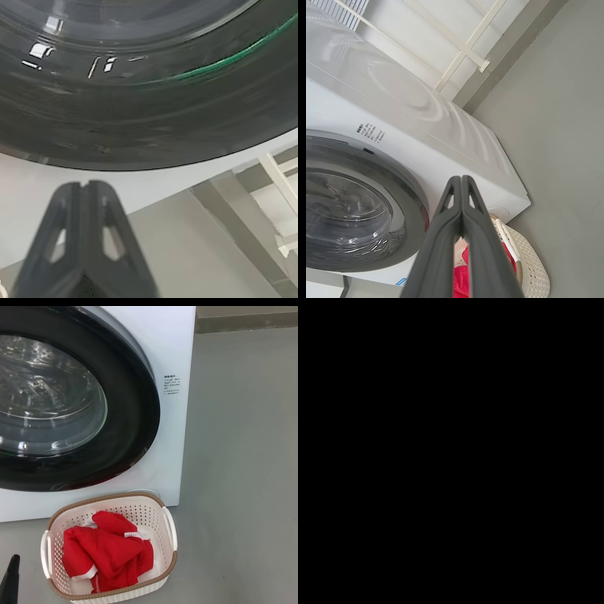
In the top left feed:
Can you tell how far point (289, 116) is from the camera? (Unit: cm) Format: JSON
Answer: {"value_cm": 39.3}
Does point (235, 141) lie beyond 30 cm of the camera? Format: JSON
Answer: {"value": true}
What's the distance to point (132, 102) from the camera position? (Unit: cm) Format: JSON
Answer: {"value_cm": 39.6}
What depth would a depth sensor at the camera report for point (136, 28)? (Unit: cm) Format: JSON
Answer: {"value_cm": 39.9}
Range to point (256, 19)? (Unit: cm) Format: JSON
Answer: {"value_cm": 36.7}
How much distance lies between point (132, 102) and point (289, 116), point to point? (Unit: cm) Format: JSON
Answer: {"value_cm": 12.0}
Estimate the distance from the camera to point (138, 157). (Unit: cm) Format: JSON
Answer: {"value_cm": 42.1}
